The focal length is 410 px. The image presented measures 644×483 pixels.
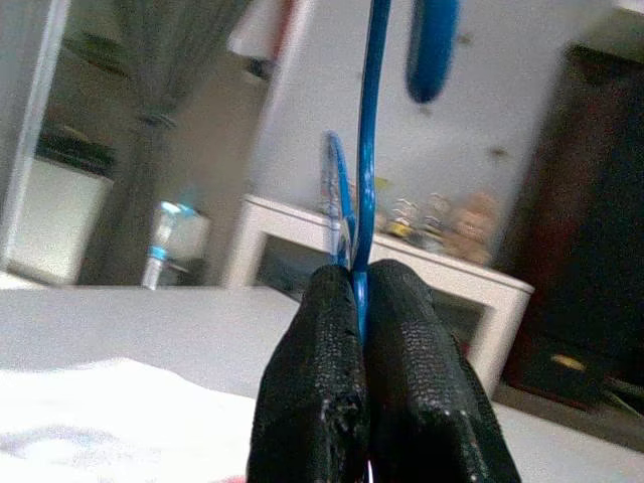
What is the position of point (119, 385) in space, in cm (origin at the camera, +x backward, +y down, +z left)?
(-29.8, 10.8, 14.9)

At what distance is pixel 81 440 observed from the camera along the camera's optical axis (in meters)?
0.231

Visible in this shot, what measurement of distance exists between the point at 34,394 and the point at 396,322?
280 mm

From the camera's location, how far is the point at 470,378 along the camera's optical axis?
62 mm

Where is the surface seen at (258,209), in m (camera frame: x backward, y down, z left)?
(-1.075, -0.076, 0.168)

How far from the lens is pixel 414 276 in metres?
0.090

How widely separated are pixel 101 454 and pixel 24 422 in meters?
0.052

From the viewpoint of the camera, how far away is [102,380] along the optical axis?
294 mm

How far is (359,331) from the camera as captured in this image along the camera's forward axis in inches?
3.00

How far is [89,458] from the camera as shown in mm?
218

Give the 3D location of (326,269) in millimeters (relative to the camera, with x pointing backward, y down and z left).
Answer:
(-89, 7, -1)

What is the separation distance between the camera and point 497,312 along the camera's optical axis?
103.1 centimetres

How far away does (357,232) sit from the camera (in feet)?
0.289

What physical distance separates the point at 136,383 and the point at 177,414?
0.040m

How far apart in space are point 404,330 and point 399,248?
3.272 ft

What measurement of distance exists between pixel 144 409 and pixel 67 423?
53 mm

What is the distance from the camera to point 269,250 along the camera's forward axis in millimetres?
1101
